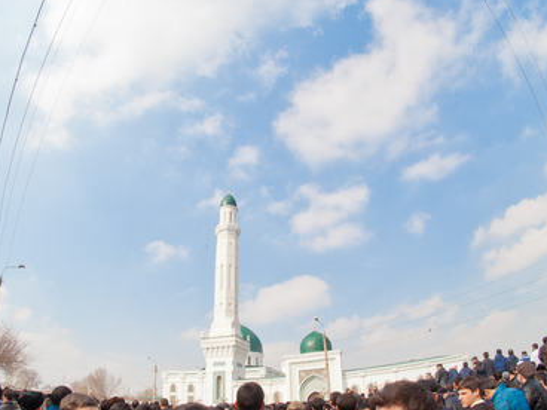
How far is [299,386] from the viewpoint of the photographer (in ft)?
167

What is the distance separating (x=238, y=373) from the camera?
185 feet

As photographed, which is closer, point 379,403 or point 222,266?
point 379,403

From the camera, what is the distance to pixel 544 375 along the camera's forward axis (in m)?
7.98

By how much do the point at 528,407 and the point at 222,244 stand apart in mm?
56515

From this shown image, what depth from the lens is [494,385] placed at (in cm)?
631

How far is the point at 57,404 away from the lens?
6101 mm

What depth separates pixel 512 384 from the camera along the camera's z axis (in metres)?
8.55

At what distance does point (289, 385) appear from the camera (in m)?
51.7

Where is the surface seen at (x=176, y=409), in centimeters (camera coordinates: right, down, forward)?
(-51, 107, 246)

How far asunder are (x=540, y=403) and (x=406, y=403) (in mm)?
4230

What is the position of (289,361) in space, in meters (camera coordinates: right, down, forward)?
(1.63, 17.16, 52.22)

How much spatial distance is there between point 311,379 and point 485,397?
47926 millimetres

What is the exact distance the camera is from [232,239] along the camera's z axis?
202 ft

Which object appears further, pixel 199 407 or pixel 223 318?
pixel 223 318

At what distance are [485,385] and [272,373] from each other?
5759 cm

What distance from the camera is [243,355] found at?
194 feet

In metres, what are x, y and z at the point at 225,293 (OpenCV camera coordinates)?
(-6.07, 10.98, 59.41)

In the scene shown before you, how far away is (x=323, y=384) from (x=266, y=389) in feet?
21.8

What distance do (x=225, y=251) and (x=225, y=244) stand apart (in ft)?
3.16
